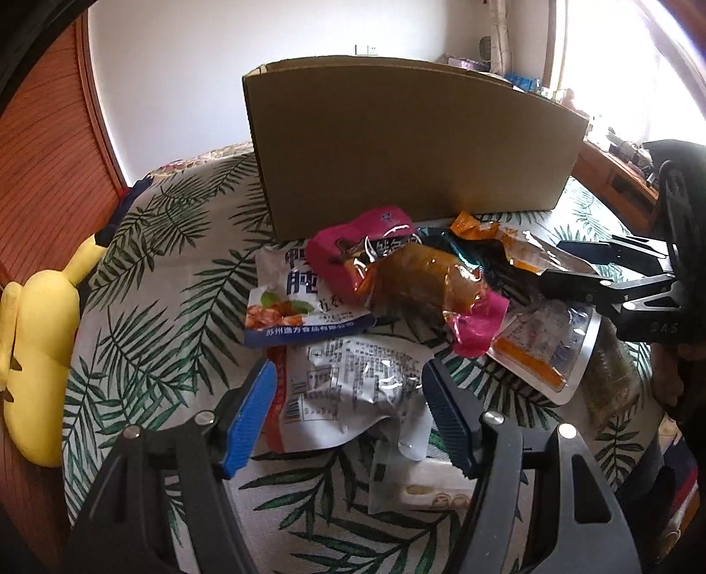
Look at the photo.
How far off is point <437, 300> from whoever took this picture? No need to be exact.

129 mm

How far off is point <300, 212> from whoever took this picture? No need to be exact.

176 mm

How far off is point <392, 385> from whoever took this picture? No need to be exact.

111 mm

How far off is point <144, 183> from whoever took this picture? No need to be exact.

767 mm

